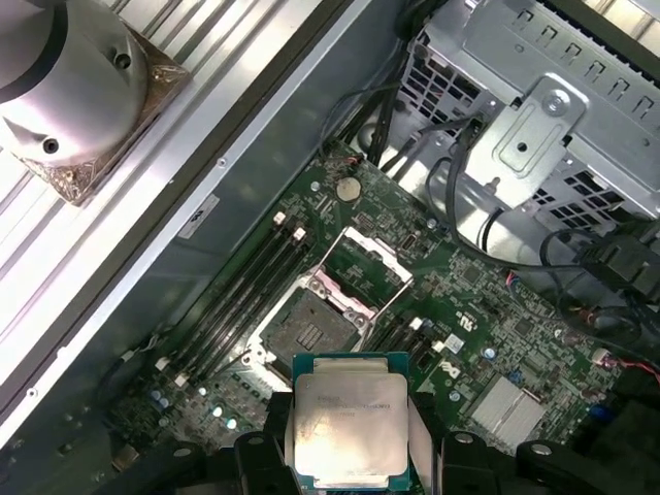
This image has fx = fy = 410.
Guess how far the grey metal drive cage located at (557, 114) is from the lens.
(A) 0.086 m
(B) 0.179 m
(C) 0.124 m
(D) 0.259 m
D
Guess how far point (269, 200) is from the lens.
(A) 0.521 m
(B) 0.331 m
B
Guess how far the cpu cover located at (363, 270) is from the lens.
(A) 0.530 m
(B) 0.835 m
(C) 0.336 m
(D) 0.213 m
C
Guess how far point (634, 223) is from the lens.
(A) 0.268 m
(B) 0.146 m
A
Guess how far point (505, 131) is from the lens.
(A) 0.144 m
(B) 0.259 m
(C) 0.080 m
B
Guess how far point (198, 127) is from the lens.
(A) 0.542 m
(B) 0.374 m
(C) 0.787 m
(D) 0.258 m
B
